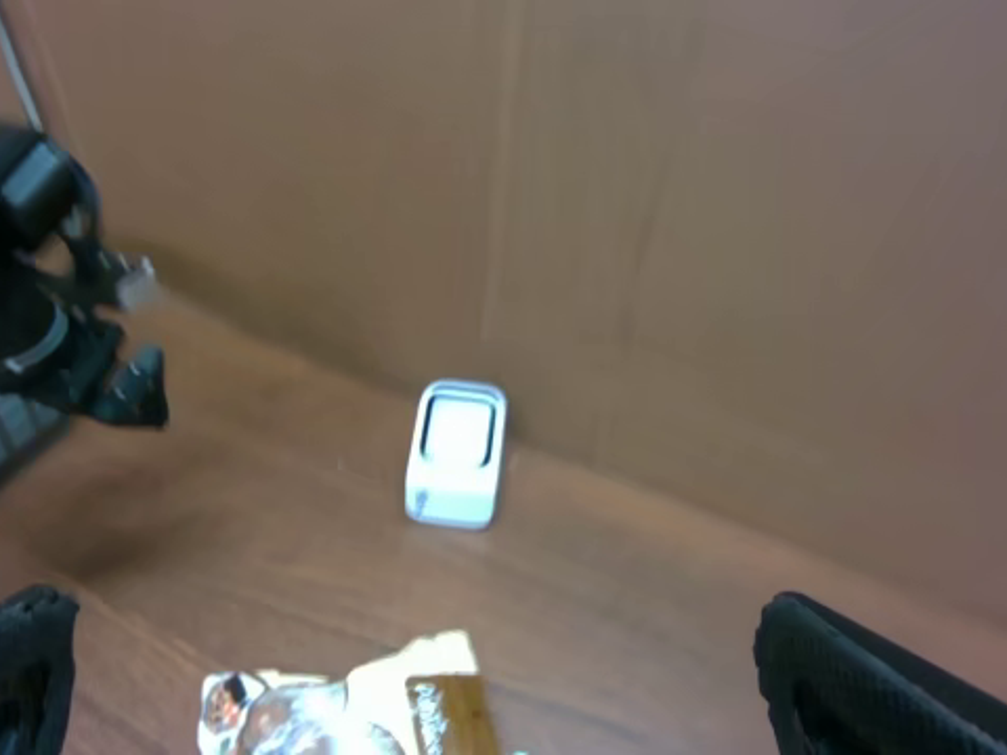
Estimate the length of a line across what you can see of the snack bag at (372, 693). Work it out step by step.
Physical size ≈ 23.7 cm
Edges: (202, 693), (483, 693)
Size in pixels = 483 - 202 = 281 px
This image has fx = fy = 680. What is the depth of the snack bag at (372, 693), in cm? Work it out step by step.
Distance = focal length * physical size / size in pixels = 680 * 23.7 / 281 = 57.4 cm
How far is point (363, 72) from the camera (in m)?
0.618
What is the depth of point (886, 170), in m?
0.457
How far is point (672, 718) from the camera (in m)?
0.567
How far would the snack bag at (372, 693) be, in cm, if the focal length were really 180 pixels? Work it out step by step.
Distance = focal length * physical size / size in pixels = 180 * 23.7 / 281 = 15.2 cm
